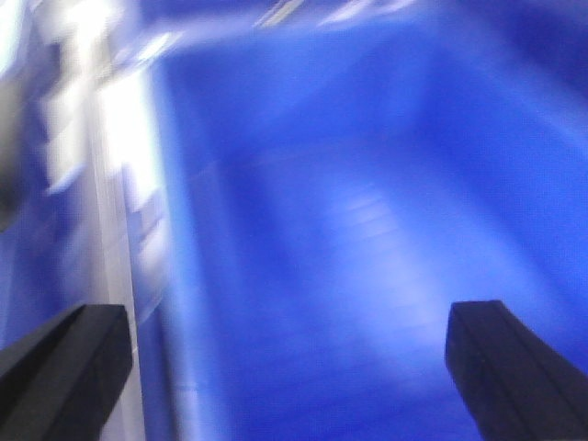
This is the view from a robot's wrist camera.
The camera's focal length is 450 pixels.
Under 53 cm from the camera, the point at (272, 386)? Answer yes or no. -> Yes.
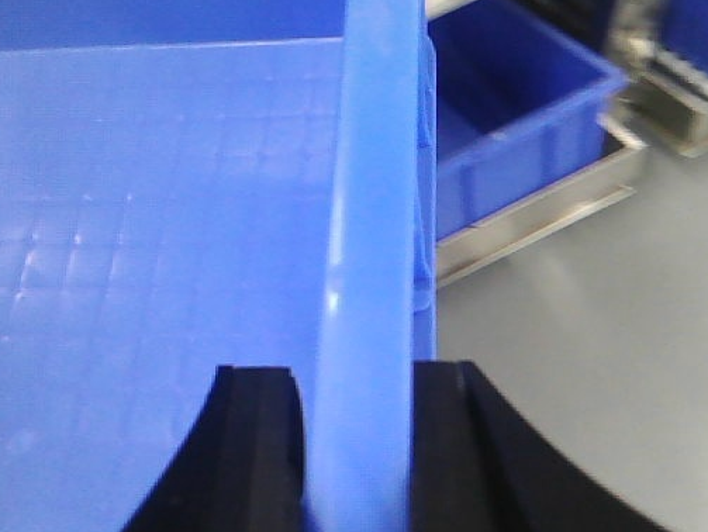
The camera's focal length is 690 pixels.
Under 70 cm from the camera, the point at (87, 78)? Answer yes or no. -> Yes.
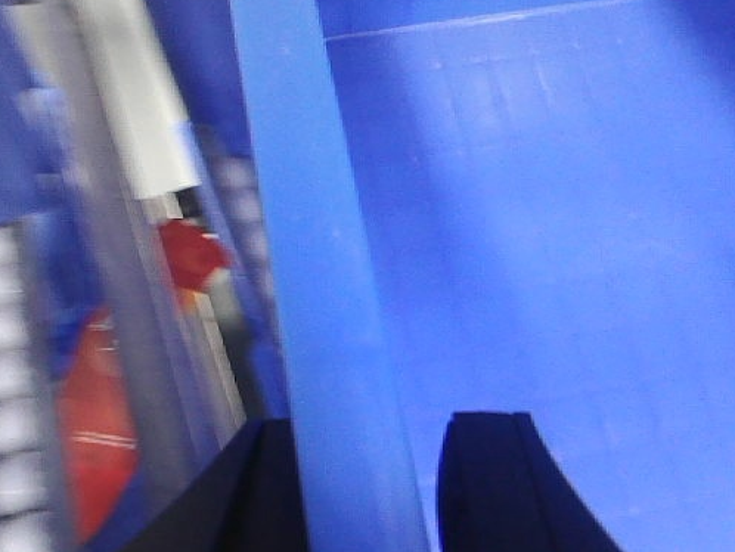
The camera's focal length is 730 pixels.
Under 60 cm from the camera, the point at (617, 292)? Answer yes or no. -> Yes.
